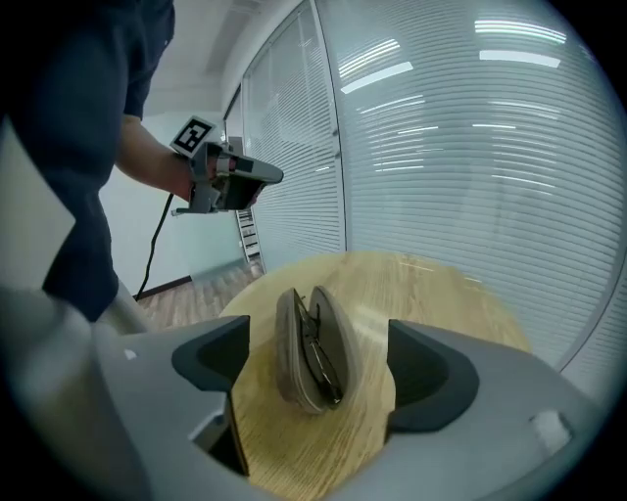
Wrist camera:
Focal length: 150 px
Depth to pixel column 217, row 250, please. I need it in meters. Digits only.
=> 2.206
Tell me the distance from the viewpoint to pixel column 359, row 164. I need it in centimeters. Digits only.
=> 51.0
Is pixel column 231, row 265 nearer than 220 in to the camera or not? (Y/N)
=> Y.
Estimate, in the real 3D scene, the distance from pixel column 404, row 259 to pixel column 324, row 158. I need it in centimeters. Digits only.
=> 54.1
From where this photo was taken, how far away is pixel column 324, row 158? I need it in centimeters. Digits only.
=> 61.2
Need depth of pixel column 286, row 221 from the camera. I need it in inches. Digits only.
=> 39.8
